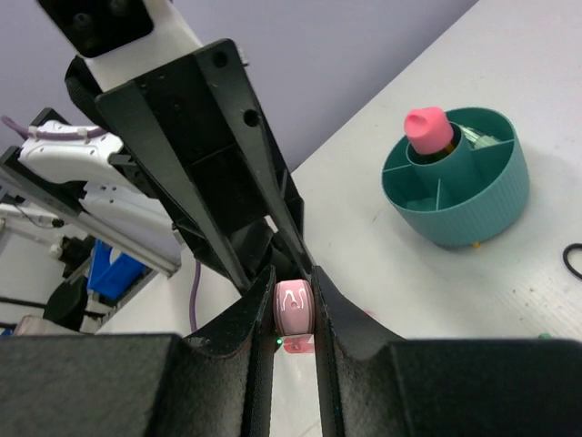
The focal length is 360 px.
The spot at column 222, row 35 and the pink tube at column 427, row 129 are 45.0 centimeters apart.
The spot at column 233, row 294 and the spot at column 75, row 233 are 111.7 centimeters apart.
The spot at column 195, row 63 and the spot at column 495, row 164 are 33.2 centimeters apart.
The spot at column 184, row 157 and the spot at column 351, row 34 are 62.1 centimeters apart.
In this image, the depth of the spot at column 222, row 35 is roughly 62.8 centimeters.
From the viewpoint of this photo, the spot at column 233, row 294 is 64.6 centimeters away.
